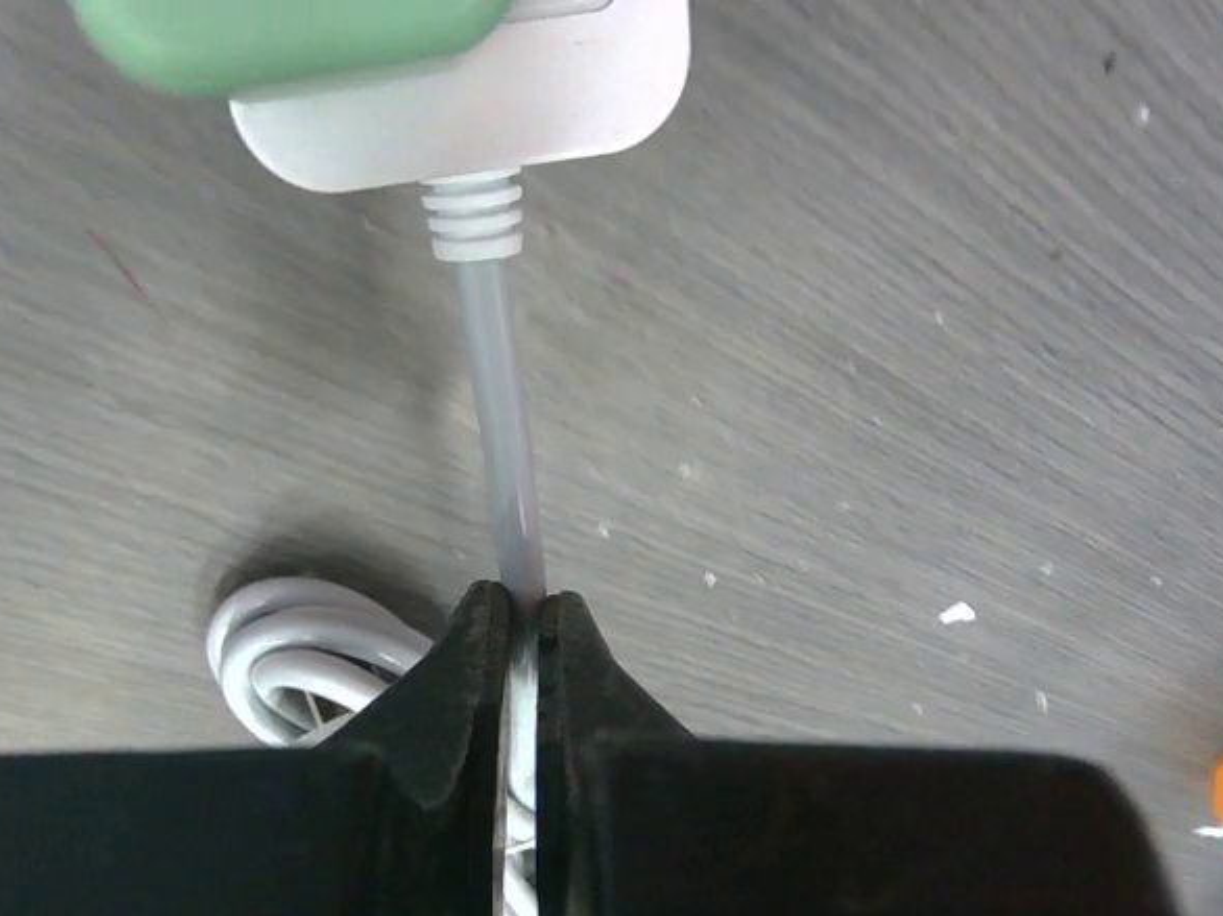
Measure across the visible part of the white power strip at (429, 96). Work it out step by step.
True span ≈ 5.1 cm
Edges: (237, 126), (687, 58)
Span in the image = sqrt((687 - 237)^2 + (126 - 58)^2) = 455 px
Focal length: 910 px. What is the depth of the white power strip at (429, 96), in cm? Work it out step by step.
Depth = focal length * true span / span in the image = 910 * 5.1 / 455 = 10.2 cm
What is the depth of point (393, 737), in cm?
8.6
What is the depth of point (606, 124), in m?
0.103
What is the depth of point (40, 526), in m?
0.173
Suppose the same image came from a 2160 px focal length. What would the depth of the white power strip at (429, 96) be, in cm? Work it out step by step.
Depth = focal length * true span / span in the image = 2160 * 5.1 / 455 = 24.2 cm
